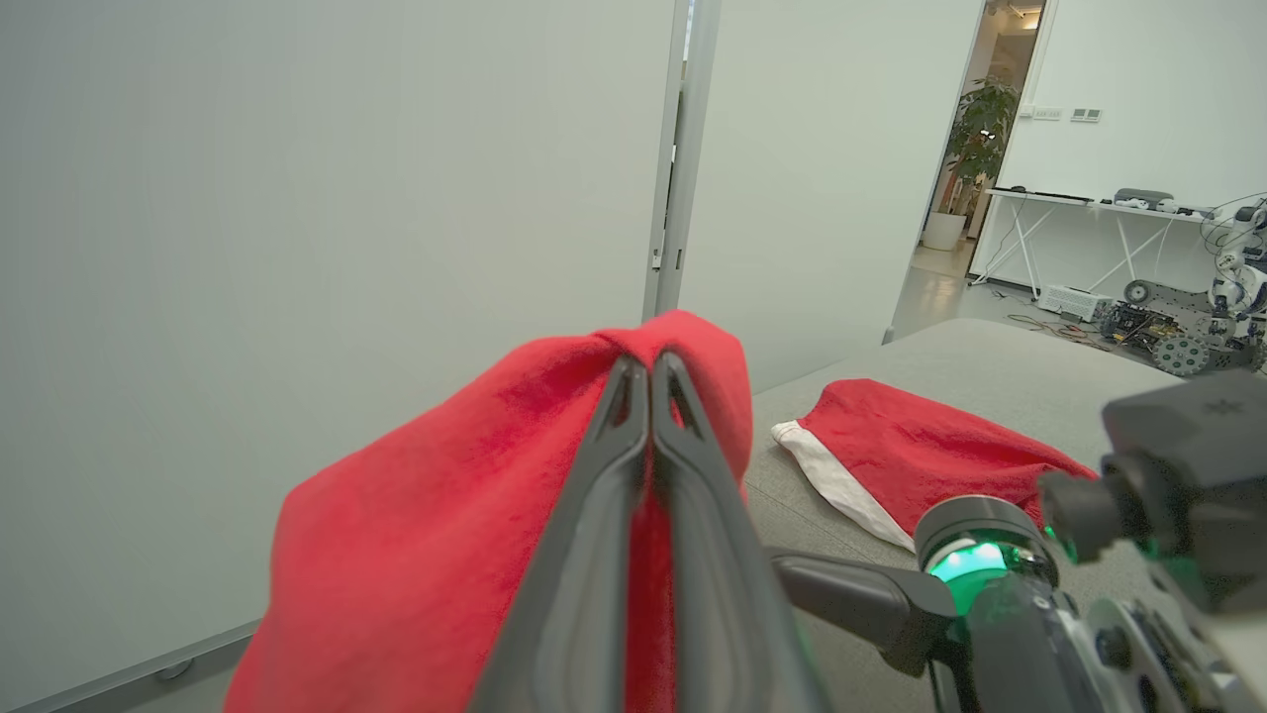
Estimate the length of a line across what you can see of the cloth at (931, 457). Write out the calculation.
Physical size ≈ 13.5 cm
Edges: (896, 543), (952, 407)
Size in the image = √((952 − 896)² + (543 − 407)²) = 147 px
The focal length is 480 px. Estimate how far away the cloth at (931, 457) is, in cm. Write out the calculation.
Depth = focal length × physical size ÷ size in the image = 480 × 13.5 ÷ 147 = 44.1 cm
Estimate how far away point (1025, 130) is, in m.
3.27
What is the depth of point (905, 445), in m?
0.43
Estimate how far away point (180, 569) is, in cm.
47.8
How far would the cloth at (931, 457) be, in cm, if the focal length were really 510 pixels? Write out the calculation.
Depth = focal length × physical size ÷ size in the image = 510 × 13.5 ÷ 147 = 46.8 cm
